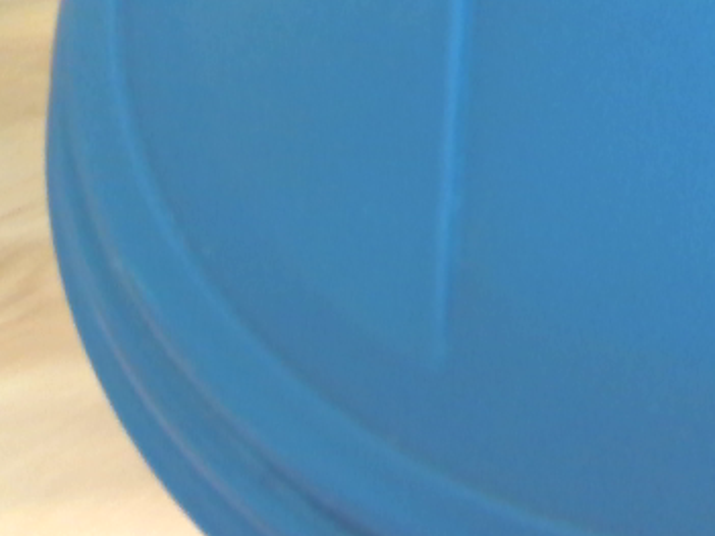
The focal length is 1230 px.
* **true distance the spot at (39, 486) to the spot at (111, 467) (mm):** 24
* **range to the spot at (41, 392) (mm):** 433
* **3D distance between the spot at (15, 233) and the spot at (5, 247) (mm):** 6
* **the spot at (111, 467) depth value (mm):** 426
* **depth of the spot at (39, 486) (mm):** 423
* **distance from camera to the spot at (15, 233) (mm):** 452
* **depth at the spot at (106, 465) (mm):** 427
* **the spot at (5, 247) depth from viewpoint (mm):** 451
